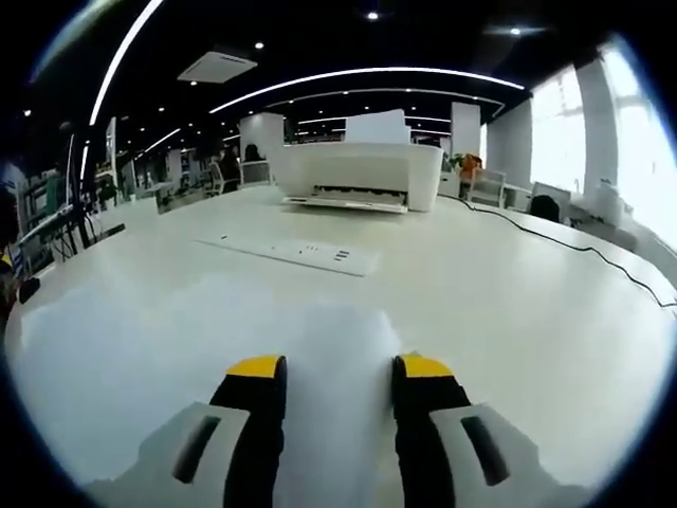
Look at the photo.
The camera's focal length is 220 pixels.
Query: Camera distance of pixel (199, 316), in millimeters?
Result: about 153 millimeters
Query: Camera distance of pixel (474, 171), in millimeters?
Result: about 2190 millimeters
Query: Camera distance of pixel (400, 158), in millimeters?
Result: about 416 millimeters
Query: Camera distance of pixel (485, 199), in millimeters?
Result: about 2326 millimeters
